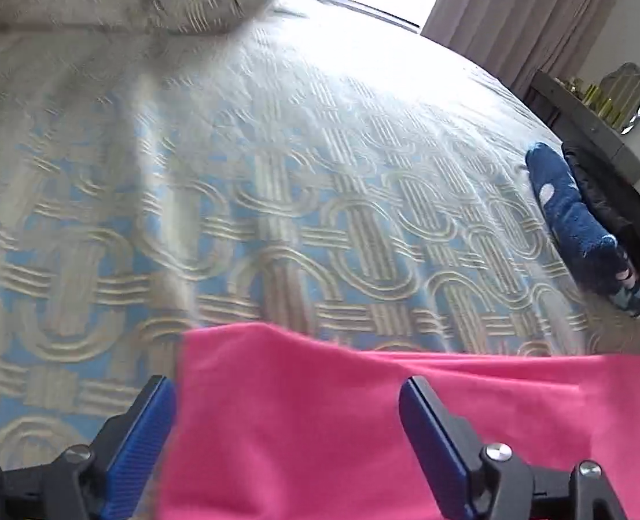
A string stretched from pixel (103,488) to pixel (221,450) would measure 2.7 in.
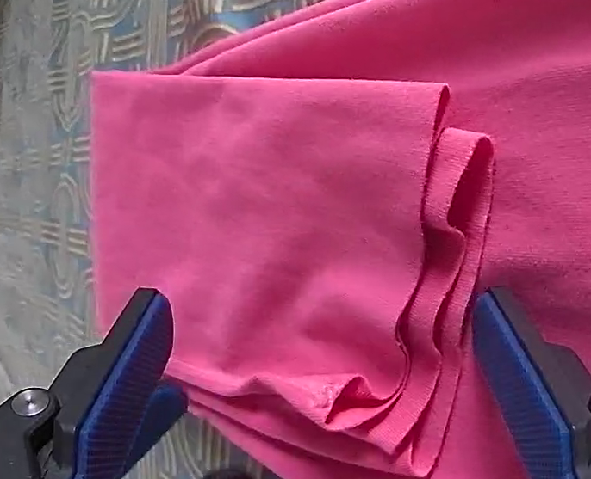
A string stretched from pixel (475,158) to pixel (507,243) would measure 0.8 in.
